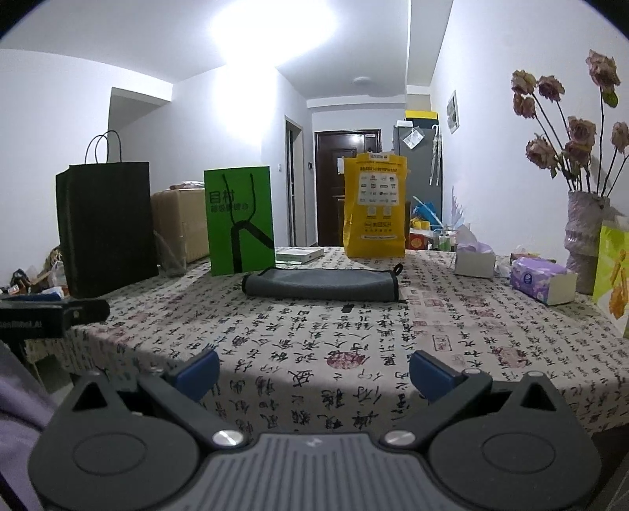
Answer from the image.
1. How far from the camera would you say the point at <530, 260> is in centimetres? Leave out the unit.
51.2
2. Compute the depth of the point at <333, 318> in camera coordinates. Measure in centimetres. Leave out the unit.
44.7
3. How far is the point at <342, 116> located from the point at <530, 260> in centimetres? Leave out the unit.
507.4
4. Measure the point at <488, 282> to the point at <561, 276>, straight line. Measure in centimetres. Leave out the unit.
19.2
